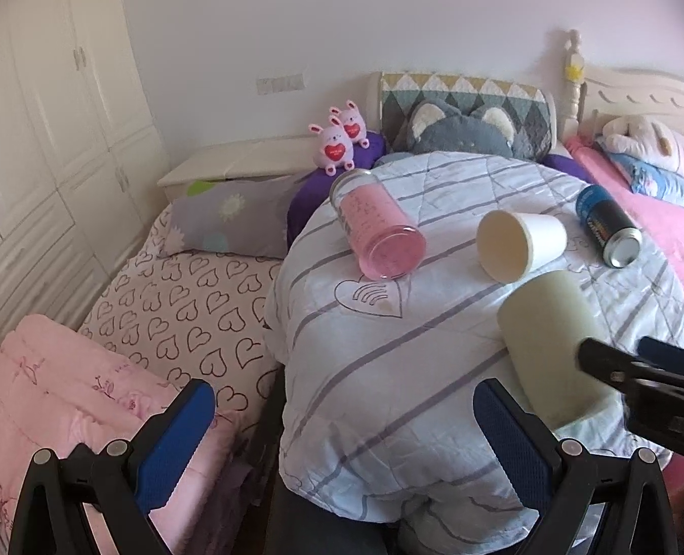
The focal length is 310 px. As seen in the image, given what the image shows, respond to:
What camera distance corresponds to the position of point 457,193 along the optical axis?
0.424 meters

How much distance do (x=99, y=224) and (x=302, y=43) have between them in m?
1.409

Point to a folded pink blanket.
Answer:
[45, 389]

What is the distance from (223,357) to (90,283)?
1212 mm

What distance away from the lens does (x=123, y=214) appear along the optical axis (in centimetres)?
149.6

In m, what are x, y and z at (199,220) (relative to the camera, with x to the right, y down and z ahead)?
(-0.551, -0.226, 1.109)

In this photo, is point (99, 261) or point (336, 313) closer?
point (336, 313)

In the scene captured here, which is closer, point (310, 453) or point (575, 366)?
point (575, 366)

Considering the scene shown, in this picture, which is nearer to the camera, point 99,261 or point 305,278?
point 305,278

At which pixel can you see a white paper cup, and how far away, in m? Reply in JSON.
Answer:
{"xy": [518, 249], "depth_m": 0.256}

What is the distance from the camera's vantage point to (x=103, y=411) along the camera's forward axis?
43.5cm

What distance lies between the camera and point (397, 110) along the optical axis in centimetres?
103.7

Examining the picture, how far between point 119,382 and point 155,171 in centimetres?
164.2

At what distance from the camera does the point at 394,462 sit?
21.5 centimetres

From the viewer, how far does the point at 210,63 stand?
1.255 meters

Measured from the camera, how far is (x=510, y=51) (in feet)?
2.868

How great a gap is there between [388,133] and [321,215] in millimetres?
837

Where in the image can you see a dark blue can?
[607,231]

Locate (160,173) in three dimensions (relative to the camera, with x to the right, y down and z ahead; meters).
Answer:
(-1.189, -0.697, 1.725)

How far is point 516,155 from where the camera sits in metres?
0.909

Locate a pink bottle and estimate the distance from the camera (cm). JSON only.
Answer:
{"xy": [378, 228], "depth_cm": 27.4}
